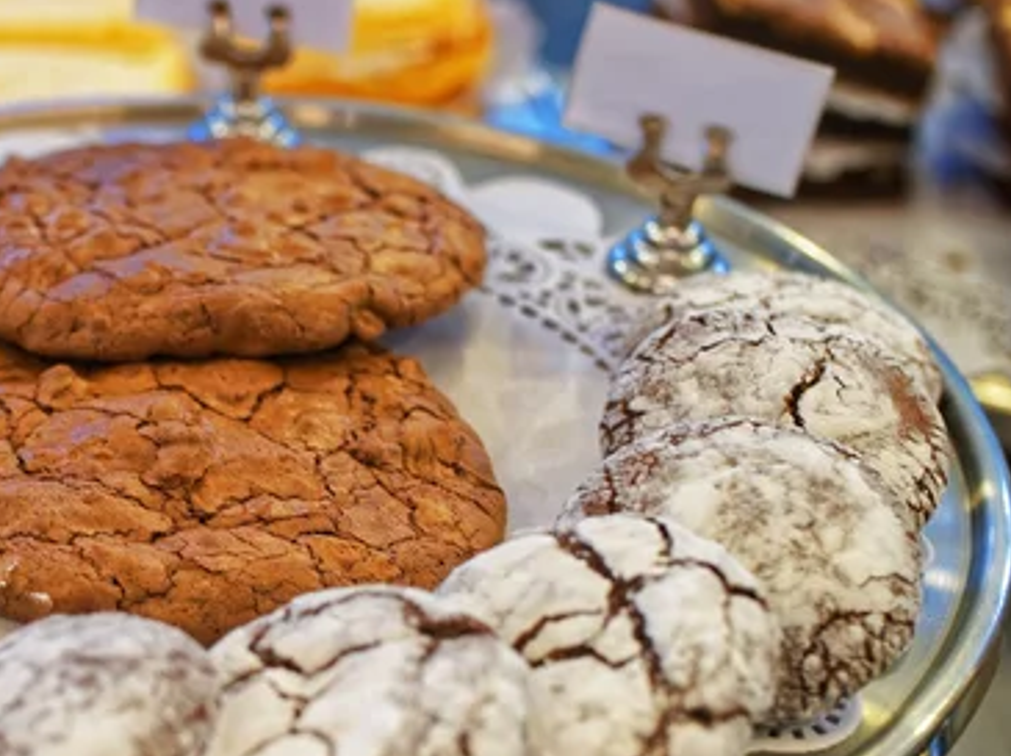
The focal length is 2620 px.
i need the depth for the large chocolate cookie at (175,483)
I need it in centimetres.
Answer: Roughly 54.1 centimetres.
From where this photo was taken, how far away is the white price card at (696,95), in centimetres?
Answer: About 61.8 centimetres.
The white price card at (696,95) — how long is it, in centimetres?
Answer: 5.9 centimetres end to end.
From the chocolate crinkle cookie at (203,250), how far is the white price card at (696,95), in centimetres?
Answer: I get 12.6 centimetres.
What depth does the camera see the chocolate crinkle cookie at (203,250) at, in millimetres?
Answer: It's roughly 589 millimetres from the lens.
